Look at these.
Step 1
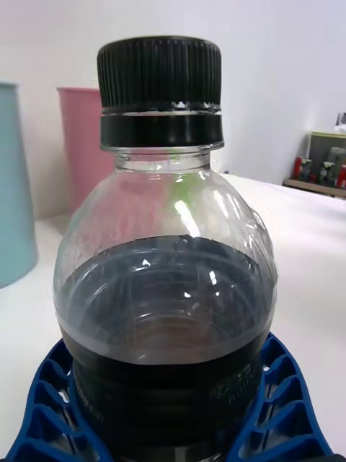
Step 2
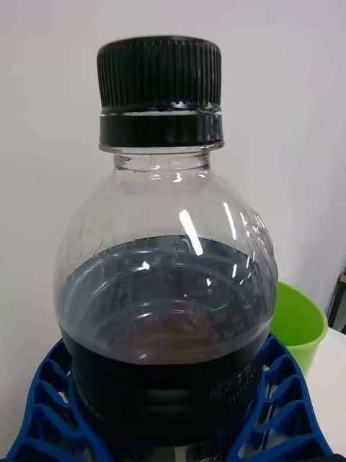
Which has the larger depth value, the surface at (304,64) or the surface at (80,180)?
It's the surface at (304,64).
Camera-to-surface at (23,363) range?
Estimated at 0.253 m.
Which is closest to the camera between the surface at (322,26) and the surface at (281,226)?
The surface at (322,26), I think.
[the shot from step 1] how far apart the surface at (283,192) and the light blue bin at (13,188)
approx 0.696 m
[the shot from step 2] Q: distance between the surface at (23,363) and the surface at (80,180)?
Just about 0.172 m.
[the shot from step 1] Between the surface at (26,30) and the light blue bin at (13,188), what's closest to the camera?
I'd say the light blue bin at (13,188).
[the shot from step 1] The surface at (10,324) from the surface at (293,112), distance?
It comes to 1.403 m.
